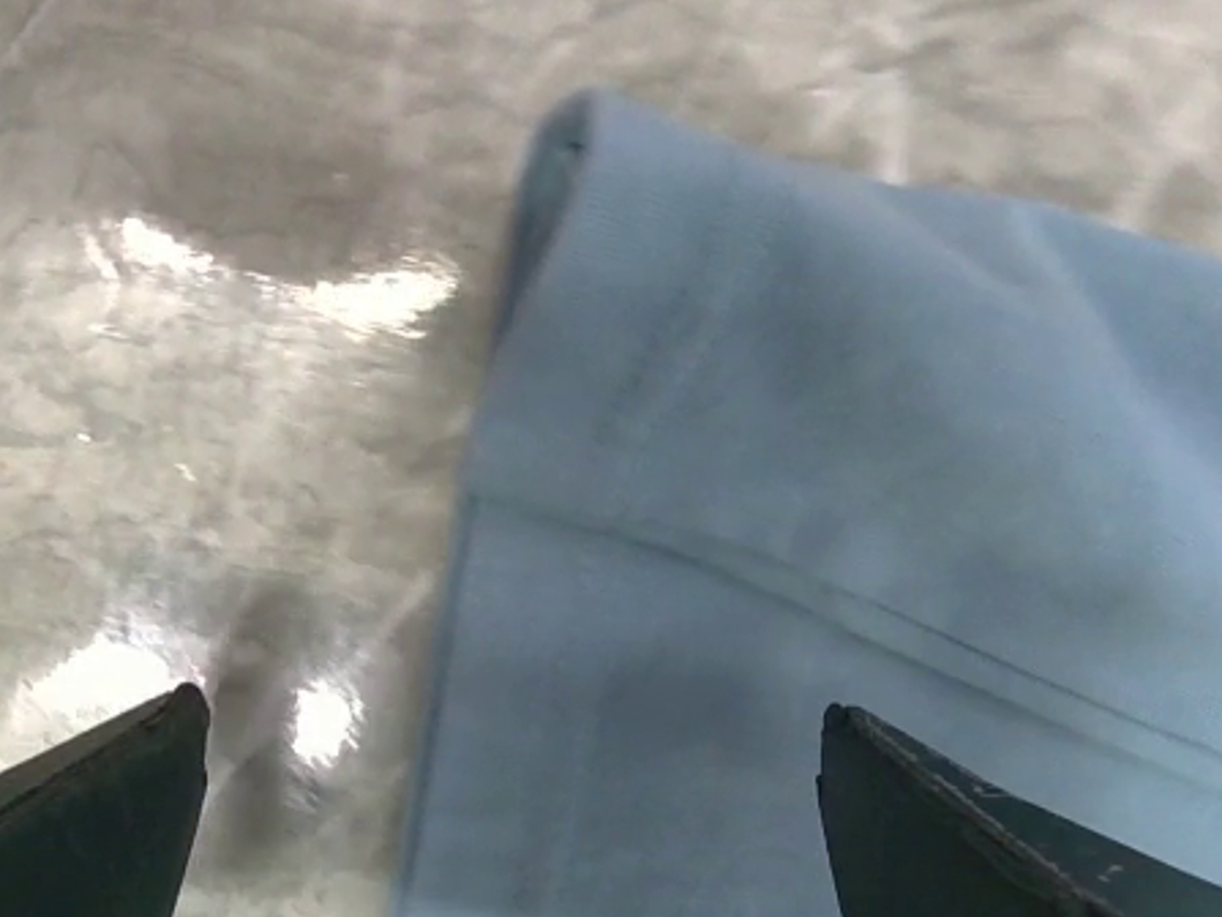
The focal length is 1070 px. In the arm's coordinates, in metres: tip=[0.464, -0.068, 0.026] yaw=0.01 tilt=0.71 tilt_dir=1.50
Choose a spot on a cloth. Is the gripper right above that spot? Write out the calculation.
Cloth: pixel (1043, 487)
Going straight down, the gripper lands at: (508, 702)
Gap right in the picture ≈ 0.077 m
Gap up in the picture ≈ 0.033 m
Picture right, in the arm's axes = (cos(yaw), sin(yaw)) = (cos(0.01), sin(0.01)) = (1.000, 0.010)
Picture up, in the arm's axes = (-sin(yaw), cos(yaw)) = (-0.010, 1.000)
Move = gap right · picture right + gap up · picture up = 0.077 · (1.000, 0.010) + 0.033 · (-0.010, 1.000) = (0.077, 0.034) m
New position = tip + move = (0.464, -0.068) + (0.077, 0.034) = (0.541, -0.034) m
Distance to move = √(0.077² + 0.034²) = 0.084 m
Lined up (within 0.02 m)? 0.084 ≥ 0.02, so no
